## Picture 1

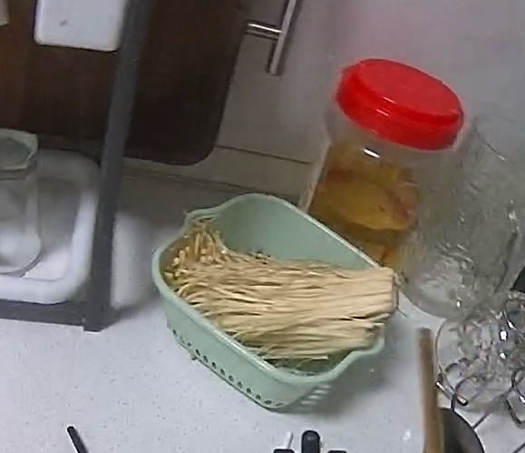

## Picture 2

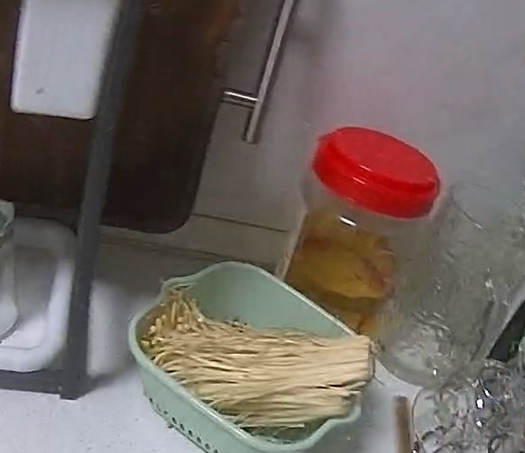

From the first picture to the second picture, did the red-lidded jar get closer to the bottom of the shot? yes
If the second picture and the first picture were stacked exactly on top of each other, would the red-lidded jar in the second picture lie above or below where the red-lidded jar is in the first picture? below
